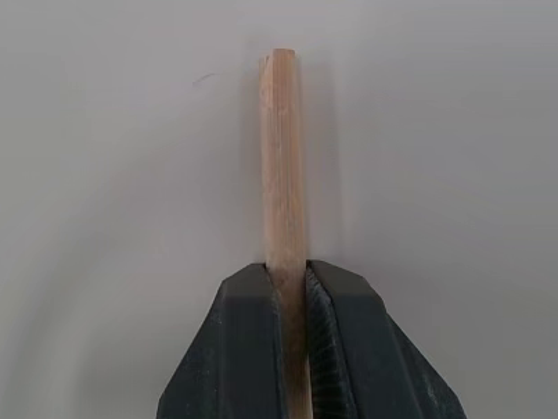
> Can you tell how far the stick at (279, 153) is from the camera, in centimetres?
9.8 centimetres.
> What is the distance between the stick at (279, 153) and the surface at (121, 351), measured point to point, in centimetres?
4.9 centimetres.
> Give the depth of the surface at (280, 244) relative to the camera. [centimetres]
9.5 centimetres.
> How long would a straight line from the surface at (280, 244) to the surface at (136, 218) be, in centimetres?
3.2 centimetres.
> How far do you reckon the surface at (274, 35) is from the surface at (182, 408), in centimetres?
7.8 centimetres.
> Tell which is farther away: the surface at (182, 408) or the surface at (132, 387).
The surface at (132, 387).
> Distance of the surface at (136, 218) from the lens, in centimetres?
10.9 centimetres.
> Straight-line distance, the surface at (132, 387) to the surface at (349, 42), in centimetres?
8.1 centimetres.
